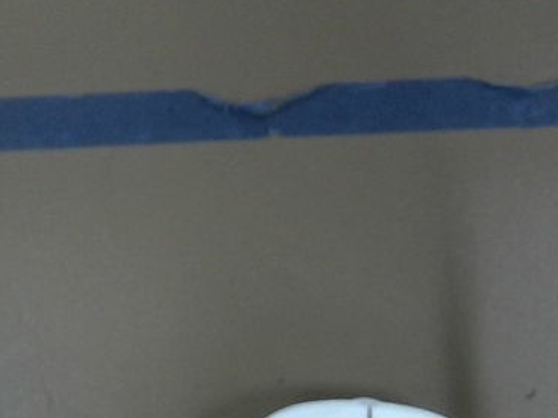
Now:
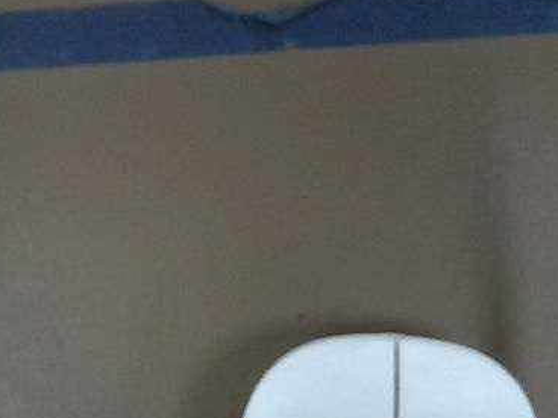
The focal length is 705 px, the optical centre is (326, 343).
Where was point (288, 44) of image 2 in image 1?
[273, 132]
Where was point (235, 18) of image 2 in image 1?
[225, 108]
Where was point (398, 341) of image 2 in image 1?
[371, 407]
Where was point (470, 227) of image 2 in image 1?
[440, 301]
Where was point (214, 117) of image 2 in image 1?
[203, 196]
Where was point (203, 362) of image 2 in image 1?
out of view
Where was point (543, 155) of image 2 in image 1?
[507, 236]
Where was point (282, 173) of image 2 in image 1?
[265, 248]
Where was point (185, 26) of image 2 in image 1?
[178, 114]
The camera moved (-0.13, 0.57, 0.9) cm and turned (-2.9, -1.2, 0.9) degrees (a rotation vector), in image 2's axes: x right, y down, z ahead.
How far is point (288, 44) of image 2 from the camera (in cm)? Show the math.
In image 1: (273, 132)
Lens distortion: small
With the camera's turn undone = (273, 132) rotated by (2.9, 1.2, -0.9) degrees = (283, 94)
Parallax in y = 94 - 44 = 50 px
Pixels from centre = 94 - 343 = -249 px
Depth = (focal length * move down - pixels from centre * move ahead) / parallax = (705 * 0.57 - (-249) * 0.9) / 50 = (401.85 - (-224.1)) / 50 = 625.95 / 50 = 12.5 cm
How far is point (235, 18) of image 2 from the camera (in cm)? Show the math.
In image 1: (225, 108)
Lens distortion: small
With the camera's turn undone = (225, 108) rotated by (2.9, 1.2, -0.9) degrees = (234, 70)
Parallax in y = 70 - 18 = 52 px
Pixels from centre = 70 - 343 = -273 px
Depth = (focal length * move down - pixels from centre * move ahead) / parallax = (705 * 0.57 - (-273) * 0.9) / 52 = (401.85 - (-245.7)) / 52 = 647.55 / 52 = 12.5 cm
